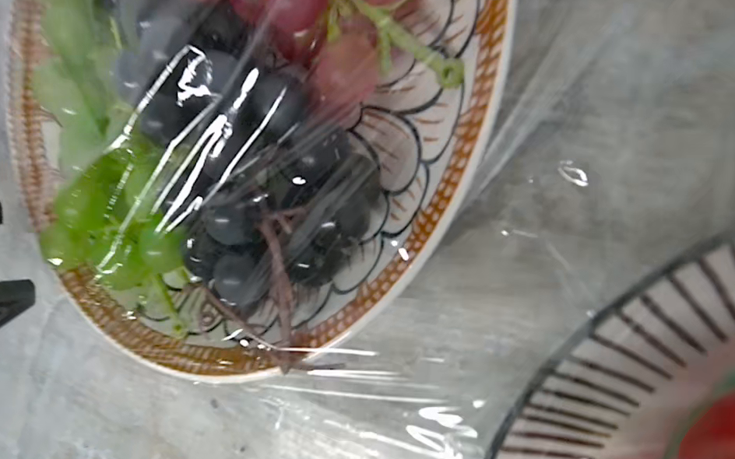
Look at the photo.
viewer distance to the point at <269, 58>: 7 inches
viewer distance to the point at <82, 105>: 8 inches
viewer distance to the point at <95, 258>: 7 inches
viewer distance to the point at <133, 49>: 7 inches
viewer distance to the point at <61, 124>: 8 inches
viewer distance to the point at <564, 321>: 7 inches
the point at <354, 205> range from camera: 6 inches
